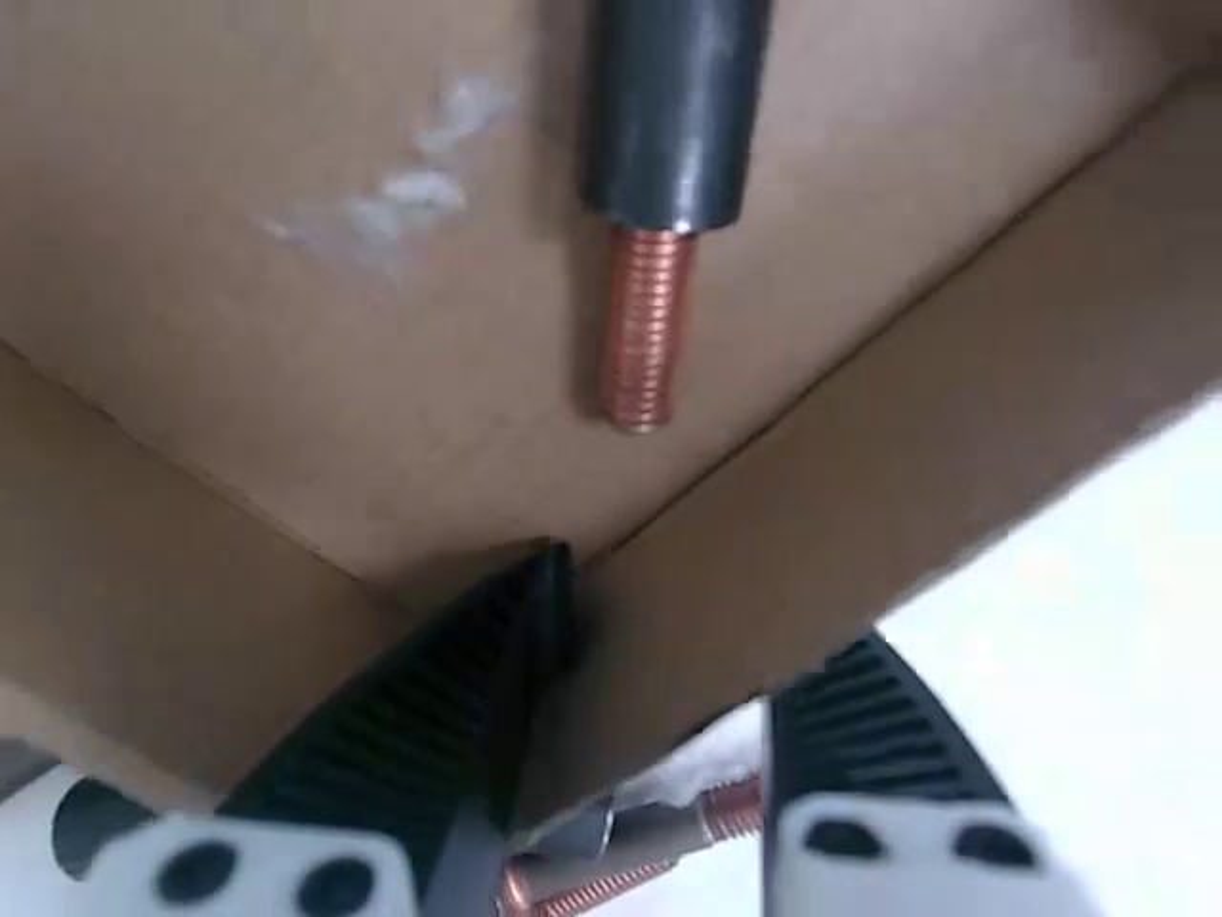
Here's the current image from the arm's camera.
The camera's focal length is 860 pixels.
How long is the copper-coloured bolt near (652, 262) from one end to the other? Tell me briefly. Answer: 2.6 centimetres.
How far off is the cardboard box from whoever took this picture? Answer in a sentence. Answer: Its depth is about 12.0 centimetres.
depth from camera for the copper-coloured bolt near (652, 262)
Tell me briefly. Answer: 9.8 centimetres.
